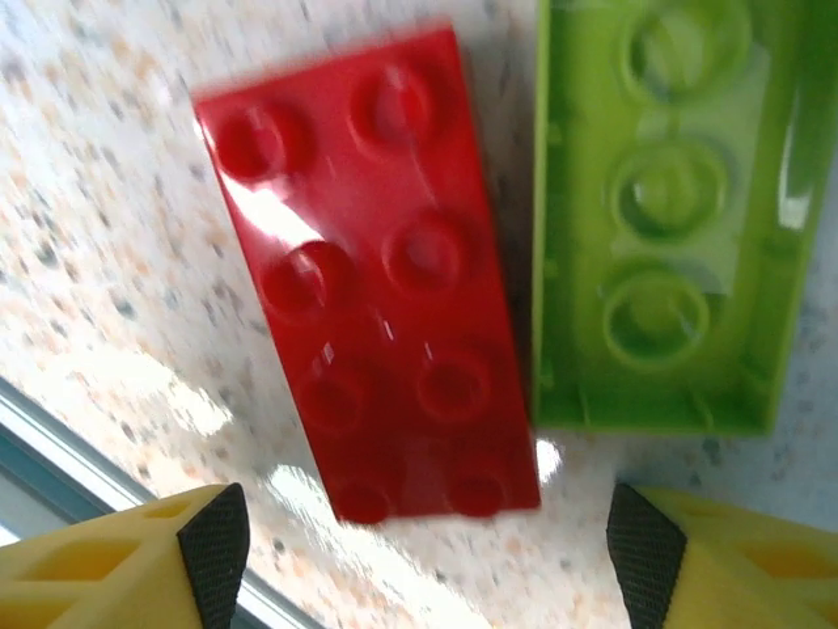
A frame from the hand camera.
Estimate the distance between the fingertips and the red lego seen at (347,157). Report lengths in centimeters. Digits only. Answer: 6.4
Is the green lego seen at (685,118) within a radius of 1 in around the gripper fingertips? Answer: No
